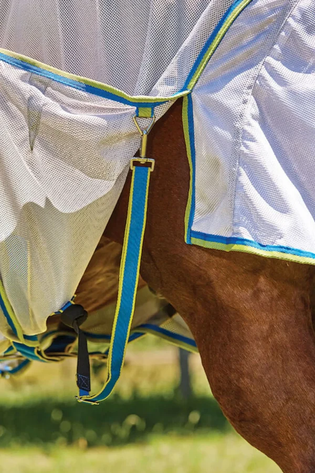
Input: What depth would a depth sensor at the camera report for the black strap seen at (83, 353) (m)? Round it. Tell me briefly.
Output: 2.4 metres, roughly.
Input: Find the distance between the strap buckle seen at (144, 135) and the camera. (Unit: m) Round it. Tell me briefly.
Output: Close to 2.1 metres.
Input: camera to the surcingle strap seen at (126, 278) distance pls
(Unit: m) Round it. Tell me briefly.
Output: 2.2 metres.
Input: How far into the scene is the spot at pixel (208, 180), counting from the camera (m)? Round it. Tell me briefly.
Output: Depth: 2.1 metres.
